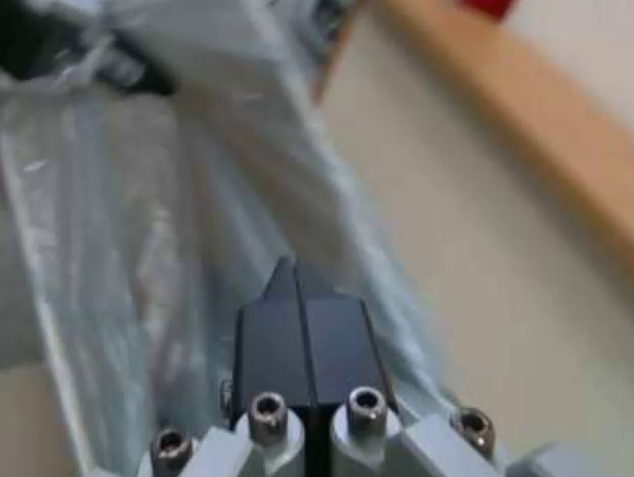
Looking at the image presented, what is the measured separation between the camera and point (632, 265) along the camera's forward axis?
34.2 cm

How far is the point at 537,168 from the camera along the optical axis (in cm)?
38.0

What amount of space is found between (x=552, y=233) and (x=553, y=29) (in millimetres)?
407

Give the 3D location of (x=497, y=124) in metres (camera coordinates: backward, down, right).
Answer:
(-0.399, -0.065, 0.136)

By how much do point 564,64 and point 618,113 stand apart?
8.2 centimetres

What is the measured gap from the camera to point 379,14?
471 mm

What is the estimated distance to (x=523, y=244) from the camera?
1.320 feet

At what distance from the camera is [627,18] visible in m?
0.645

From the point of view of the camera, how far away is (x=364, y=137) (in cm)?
50.0

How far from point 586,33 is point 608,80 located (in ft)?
0.179

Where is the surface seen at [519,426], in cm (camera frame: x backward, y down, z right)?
(-41.6, 11.2, 16.0)

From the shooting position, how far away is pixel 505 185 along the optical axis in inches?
16.04

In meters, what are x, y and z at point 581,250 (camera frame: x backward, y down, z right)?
(-0.373, 0.006, 0.184)

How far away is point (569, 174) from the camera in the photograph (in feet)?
1.198

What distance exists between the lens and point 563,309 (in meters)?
0.386

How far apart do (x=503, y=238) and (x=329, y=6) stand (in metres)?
1.280

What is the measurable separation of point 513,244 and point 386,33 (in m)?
0.181

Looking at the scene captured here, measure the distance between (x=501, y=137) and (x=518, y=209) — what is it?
0.044 meters
